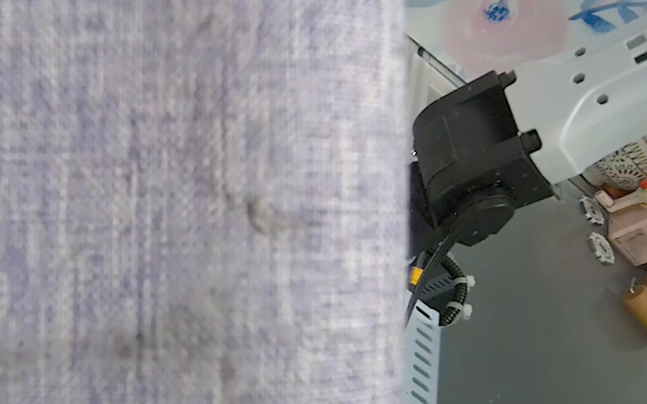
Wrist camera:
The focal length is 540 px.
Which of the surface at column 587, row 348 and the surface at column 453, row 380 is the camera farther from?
The surface at column 587, row 348

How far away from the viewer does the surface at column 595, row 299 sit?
~71.1 cm

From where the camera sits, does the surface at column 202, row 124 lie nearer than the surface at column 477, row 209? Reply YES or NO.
YES

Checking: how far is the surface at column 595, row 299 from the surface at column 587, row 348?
~7.9 cm

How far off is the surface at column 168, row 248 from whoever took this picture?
~5.4 cm

